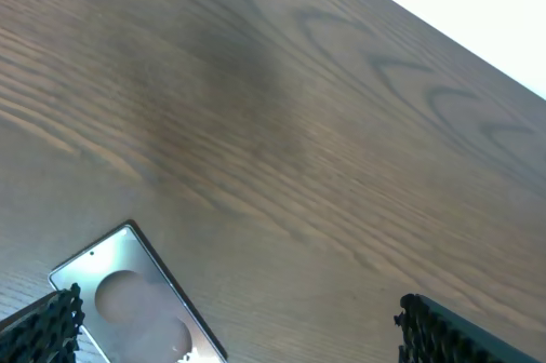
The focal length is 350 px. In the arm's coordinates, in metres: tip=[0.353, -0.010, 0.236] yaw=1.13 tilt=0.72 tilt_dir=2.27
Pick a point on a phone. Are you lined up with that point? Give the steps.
Phone: pixel (149, 333)
Where the gripper would land if lowered straight down: (155, 271)
Gap right in the picture ≈ -0.002 m
Gap up in the picture ≈ -0.054 m
Picture right, in the arm's axes = (cos(yaw), sin(yaw)) = (cos(1.13), sin(1.13)) = (0.427, 0.904)
Picture up, in the arm's axes = (-sin(yaw), cos(yaw)) = (-0.904, 0.427)
Move = gap right × picture right + gap up × picture up = -0.002 × (0.427, 0.904) + (-0.054) × (-0.904, 0.427) = (0.048, -0.025) m
Target = tip + move = (0.353, -0.010) + (0.048, -0.025) = (0.401, -0.035) m
Distance to move = √(0.048² + (-0.025)²) = 0.054 m
Lined up (within 0.02 m)? 0.054 ≥ 0.02, so no
